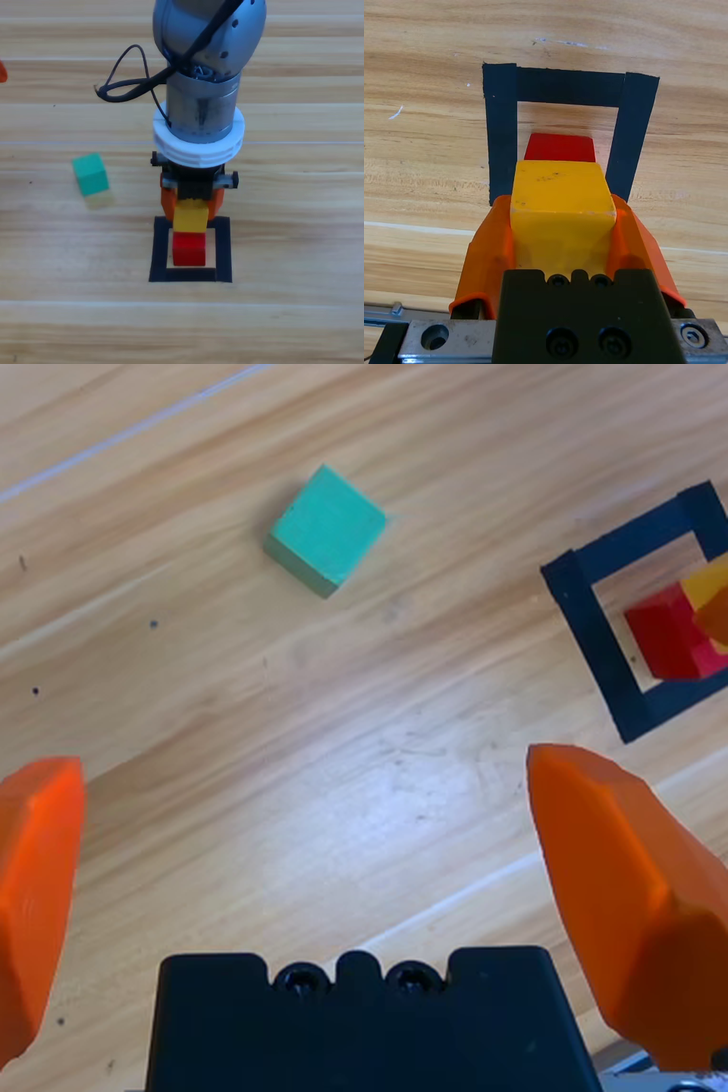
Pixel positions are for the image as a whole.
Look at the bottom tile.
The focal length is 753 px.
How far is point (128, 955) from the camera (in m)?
0.380
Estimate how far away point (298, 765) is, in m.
0.381
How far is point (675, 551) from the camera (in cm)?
38.8
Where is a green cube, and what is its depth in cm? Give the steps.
Position in the image: (325, 528)
Edges: (292, 572), (357, 493)
Size in the image = sqrt((357 - 292)^2 + (572 - 493)^2) = 102 px
Actual size ≈ 4.7 cm
Depth = focal length * actual size / size in the image = 753 * 4.7 / 102 = 34.7 cm
